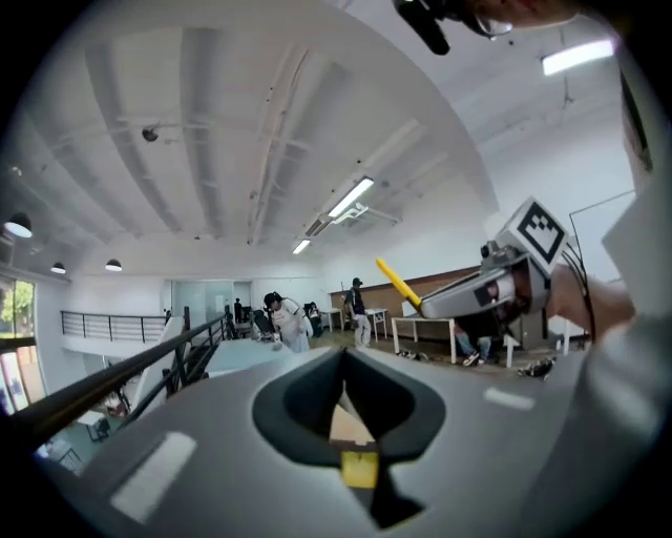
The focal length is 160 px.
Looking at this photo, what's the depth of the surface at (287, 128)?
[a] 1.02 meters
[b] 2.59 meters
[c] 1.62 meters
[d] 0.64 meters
[c] 1.62 meters

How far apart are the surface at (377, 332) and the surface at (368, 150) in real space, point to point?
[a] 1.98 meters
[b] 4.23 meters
[b] 4.23 meters

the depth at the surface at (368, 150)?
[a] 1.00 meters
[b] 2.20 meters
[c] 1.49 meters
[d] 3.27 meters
[b] 2.20 meters

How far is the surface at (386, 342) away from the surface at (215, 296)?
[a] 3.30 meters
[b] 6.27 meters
[b] 6.27 meters

